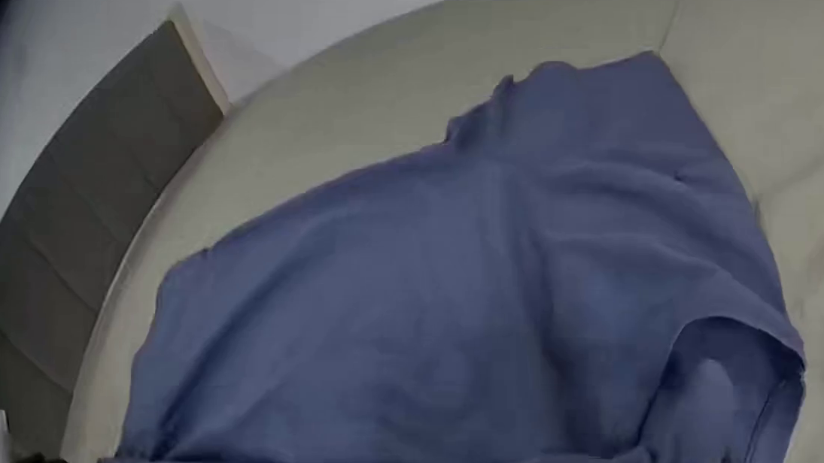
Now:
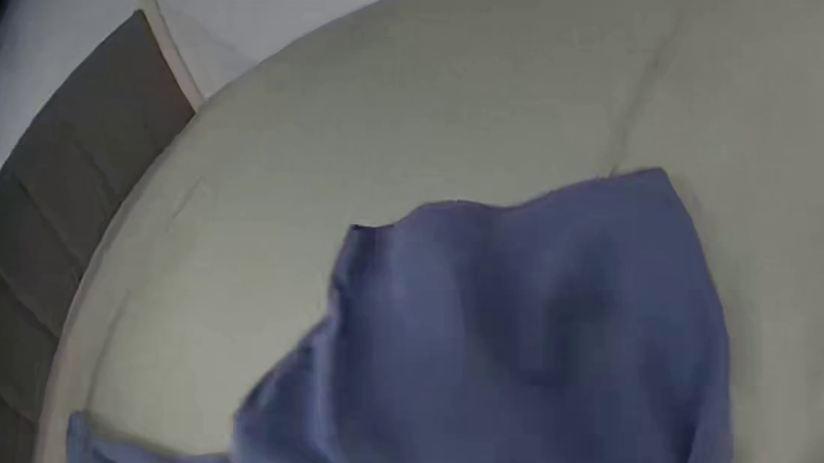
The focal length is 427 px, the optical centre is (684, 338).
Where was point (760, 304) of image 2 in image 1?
[728, 153]
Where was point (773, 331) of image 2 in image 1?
[736, 163]
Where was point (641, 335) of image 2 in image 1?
[668, 164]
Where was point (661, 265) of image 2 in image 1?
[675, 137]
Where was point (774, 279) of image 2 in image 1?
[735, 144]
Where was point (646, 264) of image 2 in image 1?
[668, 137]
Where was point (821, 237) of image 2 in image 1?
[761, 127]
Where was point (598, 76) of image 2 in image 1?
[622, 56]
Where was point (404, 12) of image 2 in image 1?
[442, 17]
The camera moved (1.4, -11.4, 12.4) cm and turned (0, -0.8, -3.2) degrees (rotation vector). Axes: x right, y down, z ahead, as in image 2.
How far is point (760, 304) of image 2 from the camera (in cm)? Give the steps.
Match in image 1: (728, 153)
Lens distortion: too large to triangulate
Depth ≈ 15.2 cm
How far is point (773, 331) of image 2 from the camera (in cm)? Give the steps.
Match in image 1: (736, 163)
Lens distortion: too large to triangulate
Depth ≈ 14.7 cm
